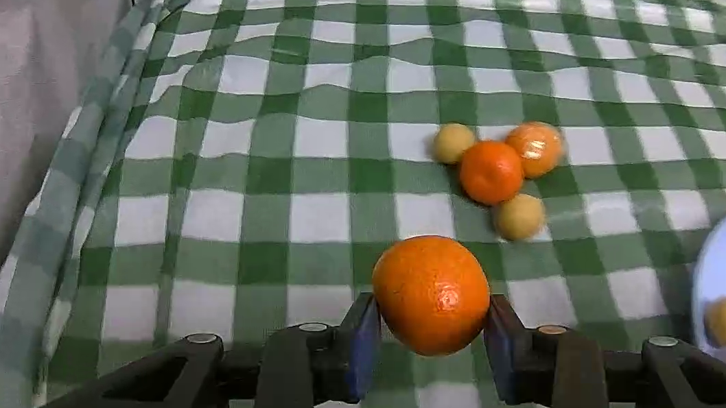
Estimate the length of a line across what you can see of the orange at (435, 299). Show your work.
True span ≈ 3.5 cm
Endpoints: (411, 238), (455, 351)
Span in the image = √((455 - 411)² + (351 - 238)²) = 121 px
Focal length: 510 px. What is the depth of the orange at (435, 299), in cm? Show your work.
Depth = focal length × true span / span in the image = 510 × 3.5 / 121 = 14.8 cm
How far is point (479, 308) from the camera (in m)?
0.14
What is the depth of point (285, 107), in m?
0.33
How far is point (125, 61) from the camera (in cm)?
32.3
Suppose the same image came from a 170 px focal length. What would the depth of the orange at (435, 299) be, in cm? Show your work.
Depth = focal length × true span / span in the image = 170 × 3.5 / 121 = 4.9 cm
